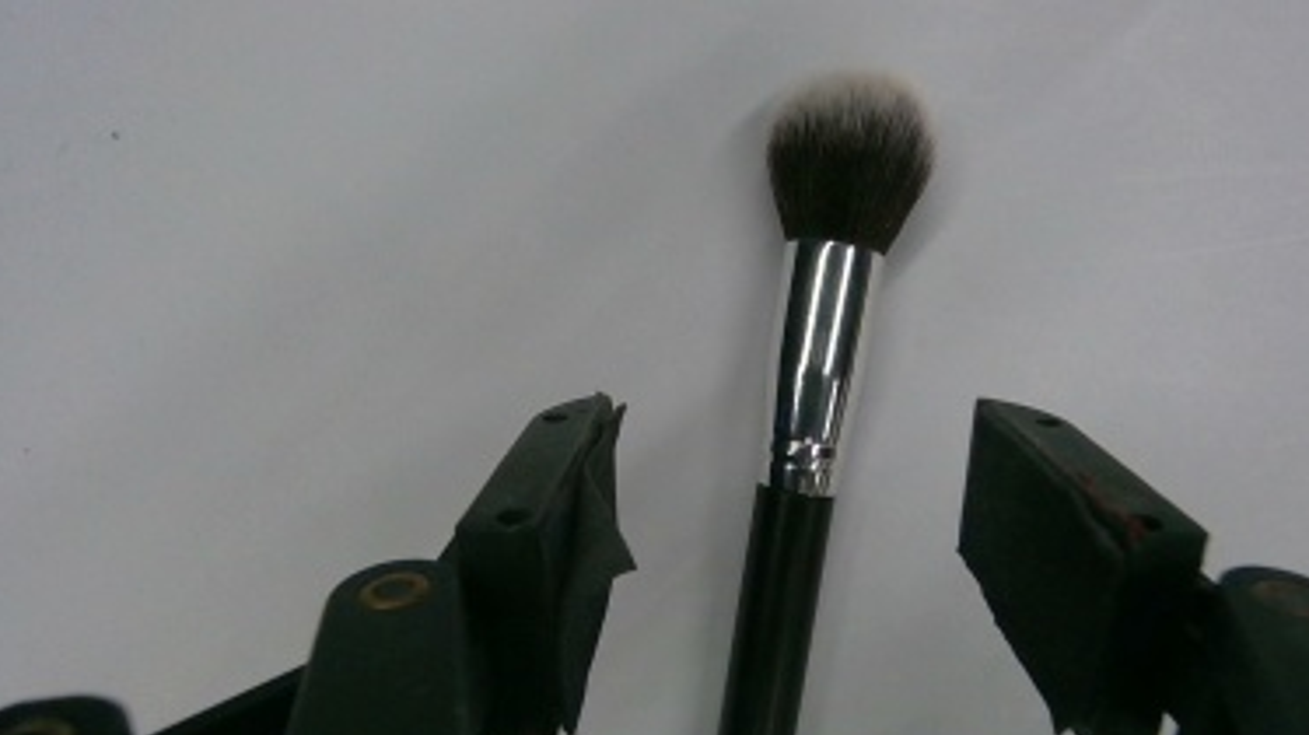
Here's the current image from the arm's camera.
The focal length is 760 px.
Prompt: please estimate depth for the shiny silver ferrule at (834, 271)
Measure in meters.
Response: 0.152 meters

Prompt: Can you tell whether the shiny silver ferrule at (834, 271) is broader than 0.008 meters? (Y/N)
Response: Y

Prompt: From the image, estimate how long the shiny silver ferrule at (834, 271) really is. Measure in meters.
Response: 0.050 meters

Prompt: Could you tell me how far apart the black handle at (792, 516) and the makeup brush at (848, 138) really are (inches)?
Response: 2.9 inches

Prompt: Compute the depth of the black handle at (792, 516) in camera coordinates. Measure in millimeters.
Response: 155 millimeters

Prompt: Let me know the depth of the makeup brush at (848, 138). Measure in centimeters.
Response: 14.5 centimeters

